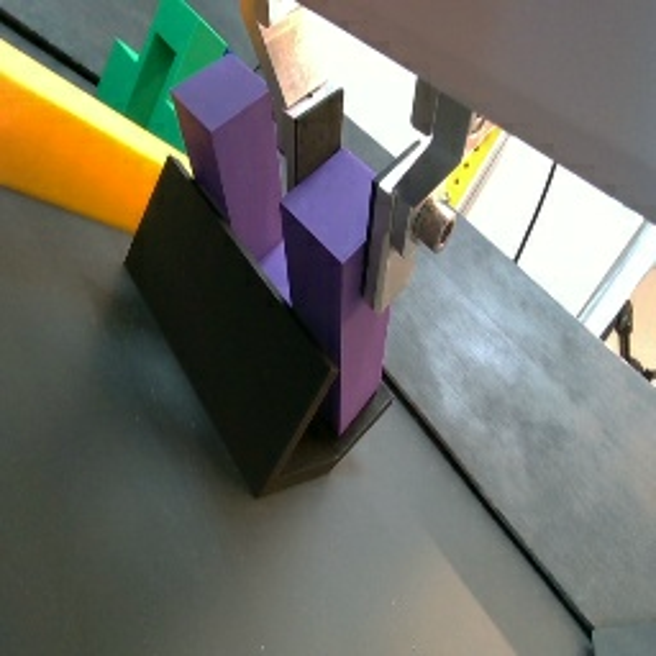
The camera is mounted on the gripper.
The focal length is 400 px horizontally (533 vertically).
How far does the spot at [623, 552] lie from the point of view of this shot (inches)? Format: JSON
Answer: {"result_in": 12.1}
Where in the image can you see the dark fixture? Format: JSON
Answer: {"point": [221, 334]}
